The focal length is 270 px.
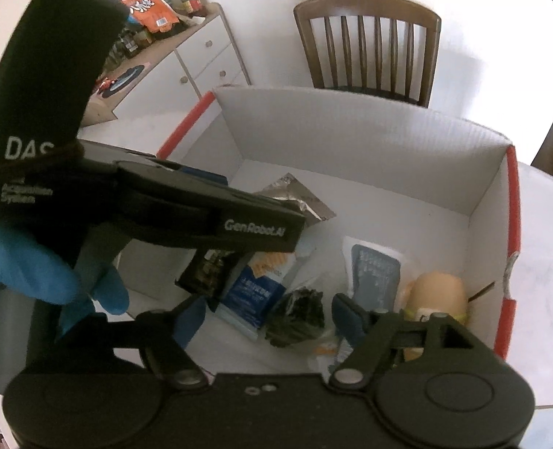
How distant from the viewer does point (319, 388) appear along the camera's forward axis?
0.052 meters

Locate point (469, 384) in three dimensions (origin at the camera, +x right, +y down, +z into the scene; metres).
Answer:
(0.047, 0.037, 0.043)

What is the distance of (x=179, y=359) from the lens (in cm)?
6.2

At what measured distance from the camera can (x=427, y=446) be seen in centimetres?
3.0

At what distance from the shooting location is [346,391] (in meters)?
0.051

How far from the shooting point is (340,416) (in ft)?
0.140

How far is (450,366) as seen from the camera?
0.171 feet

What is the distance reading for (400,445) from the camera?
0.033 m

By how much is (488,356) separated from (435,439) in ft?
0.122

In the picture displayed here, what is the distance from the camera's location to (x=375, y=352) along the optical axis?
6.5 centimetres

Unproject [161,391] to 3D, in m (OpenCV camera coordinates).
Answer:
(-0.025, 0.036, 0.046)

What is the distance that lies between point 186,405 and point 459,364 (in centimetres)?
6.8

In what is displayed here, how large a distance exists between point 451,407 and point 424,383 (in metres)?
0.010

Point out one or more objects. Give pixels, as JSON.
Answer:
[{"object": "blue-and-white sachet", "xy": [254, 292]}, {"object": "grey-blue pouch", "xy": [375, 274]}, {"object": "beige rounded bottle", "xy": [437, 291]}]
